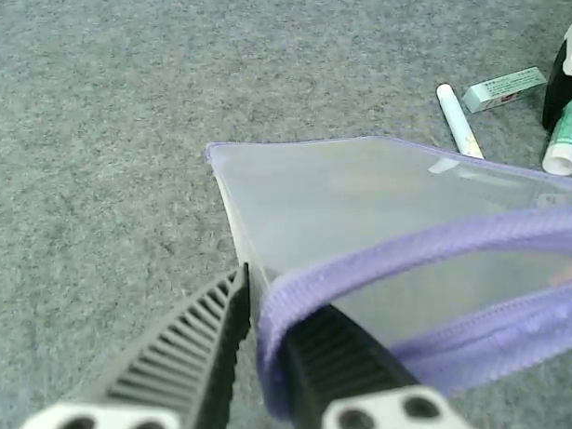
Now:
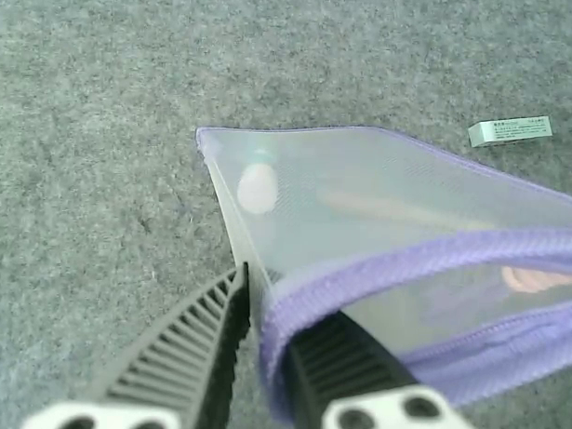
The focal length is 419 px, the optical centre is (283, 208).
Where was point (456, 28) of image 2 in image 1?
[422, 22]
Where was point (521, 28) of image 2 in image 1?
[484, 8]
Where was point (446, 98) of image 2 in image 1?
[432, 78]
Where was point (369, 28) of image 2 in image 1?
[342, 40]
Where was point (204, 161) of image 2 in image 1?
[214, 178]
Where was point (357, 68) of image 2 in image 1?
[340, 74]
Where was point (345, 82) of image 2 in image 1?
[331, 87]
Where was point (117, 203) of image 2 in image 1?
[139, 234]
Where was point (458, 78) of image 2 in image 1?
[437, 60]
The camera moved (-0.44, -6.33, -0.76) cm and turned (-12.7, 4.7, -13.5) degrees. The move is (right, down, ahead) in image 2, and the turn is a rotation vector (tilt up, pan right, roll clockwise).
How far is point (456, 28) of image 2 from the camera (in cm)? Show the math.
In image 1: (422, 22)
Lens distortion: small
Corrected for the turn = (422, 22) rotated by (12.7, -4.7, 13.5) degrees = (454, -55)
Parallax in y = -55 - 28 = -83 px
Pixels from centre = -55 - 208 = -263 px
Depth = (focal length × move down - pixels from centre × move ahead) / parallax = (419 × (-6.33) - (-263) × (-0.76)) / (-83) = (-2652.27 - 199.88) / (-83) = -2852.15 / (-83) = 34.4 cm
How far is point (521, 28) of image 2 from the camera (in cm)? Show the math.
In image 1: (484, 8)
Lens distortion: small
Corrected for the turn = (484, 8) rotated by (12.7, -4.7, 13.5) degrees = (521, -52)
Parallax in y = -52 - 28 = -80 px
Pixels from centre = -52 - 208 = -260 px
Depth = (focal length × move down - pixels from centre × move ahead) / parallax = (419 × (-6.33) - (-260) × (-0.76)) / (-80) = (-2652.27 - 197.6) / (-80) = -2849.87 / (-80) = 35.6 cm
